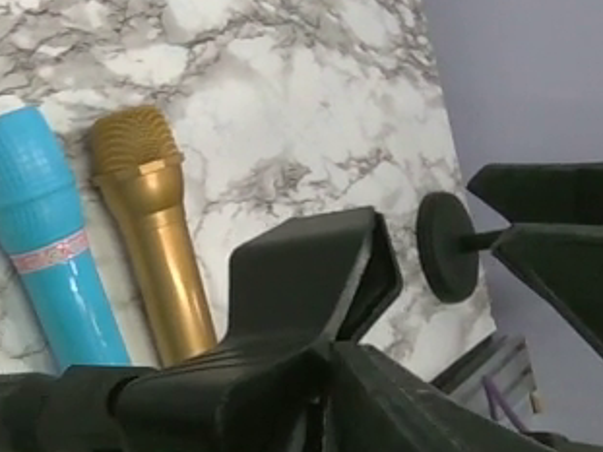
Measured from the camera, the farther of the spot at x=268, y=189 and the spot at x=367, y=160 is the spot at x=367, y=160.
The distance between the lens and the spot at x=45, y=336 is 361 mm.
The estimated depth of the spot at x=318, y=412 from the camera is 145 mm.
